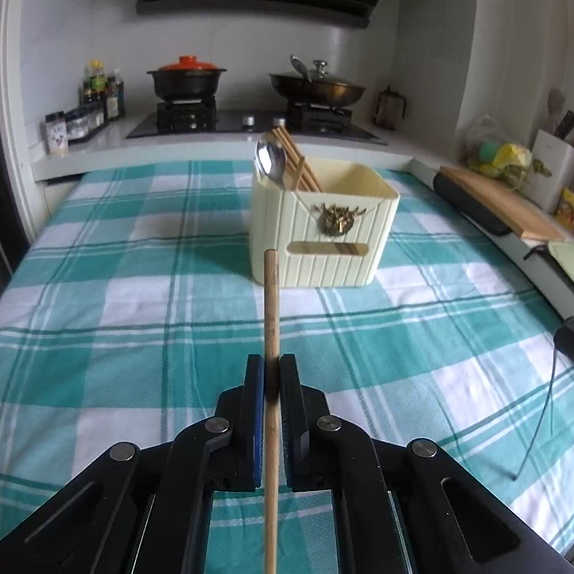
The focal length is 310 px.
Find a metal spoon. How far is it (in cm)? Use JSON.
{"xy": [269, 154], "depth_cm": 35.4}
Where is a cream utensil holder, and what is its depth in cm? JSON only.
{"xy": [291, 224], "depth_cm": 31.3}
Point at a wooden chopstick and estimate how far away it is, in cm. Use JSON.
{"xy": [272, 424], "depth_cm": 11.0}
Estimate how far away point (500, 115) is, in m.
0.719
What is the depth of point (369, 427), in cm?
23.7
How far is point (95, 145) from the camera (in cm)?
65.4
